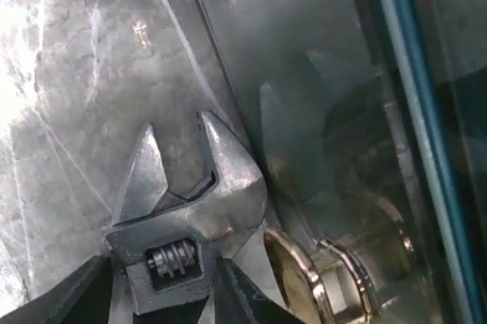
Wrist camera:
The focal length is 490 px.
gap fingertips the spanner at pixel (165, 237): 0.4 inches
